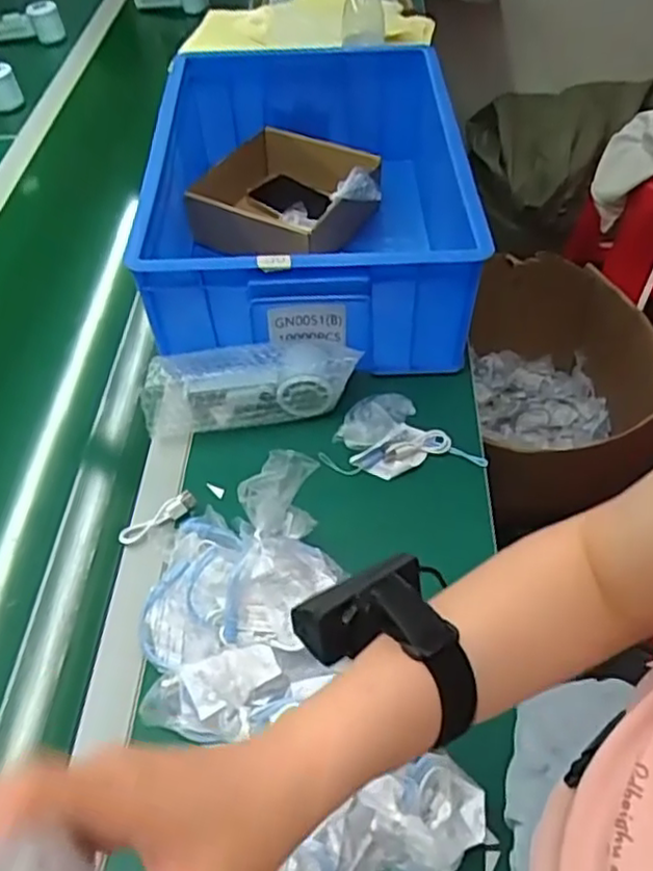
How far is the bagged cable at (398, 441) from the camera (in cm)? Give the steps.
Endpoints: (319, 455), (487, 465)
Real size: about 17.2 cm
Size in pixels = sqrt((487 - 319)^2 + (465 - 455)^2) = 168 px
Focal length: about 690 px
Depth = focal length * real size / size in pixels = 690 * 17.2 / 168 = 70.6 cm
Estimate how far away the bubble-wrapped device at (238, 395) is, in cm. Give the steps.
Endpoints: (140, 399), (353, 372)
Real size: about 22.2 cm
Size in pixels = sqrt((353 - 140)^2 + (399 - 372)^2) = 215 px
Depth = focal length * real size / size in pixels = 690 * 22.2 / 215 = 71.2 cm
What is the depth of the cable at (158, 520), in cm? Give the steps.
Endpoints: (121, 544), (193, 496)
Real size: about 8.1 cm
Size in pixels = sqrt((193 - 121)^2 + (544 - 496)^2) = 87 px
Depth = focal length * real size / size in pixels = 690 * 8.1 / 87 = 64.2 cm
